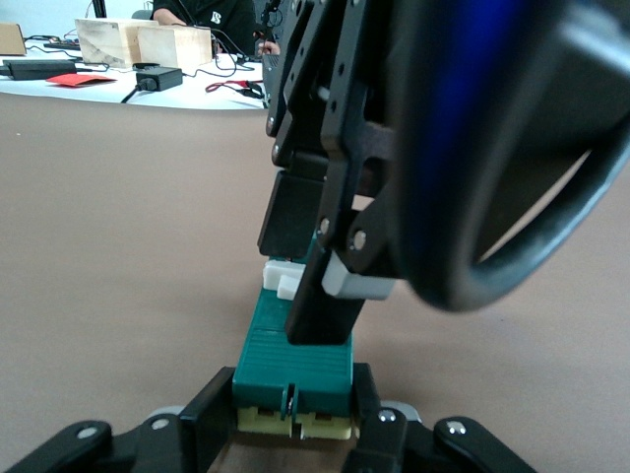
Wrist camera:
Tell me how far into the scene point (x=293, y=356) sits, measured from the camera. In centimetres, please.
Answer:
About 14.1 cm
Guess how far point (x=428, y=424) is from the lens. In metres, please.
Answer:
About 0.152 m
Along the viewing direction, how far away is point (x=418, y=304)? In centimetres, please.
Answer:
About 21.7 cm
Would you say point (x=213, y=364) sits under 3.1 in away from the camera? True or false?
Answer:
False
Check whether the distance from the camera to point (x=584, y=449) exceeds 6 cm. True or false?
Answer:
True
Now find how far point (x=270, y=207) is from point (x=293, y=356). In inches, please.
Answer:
About 2.5 in
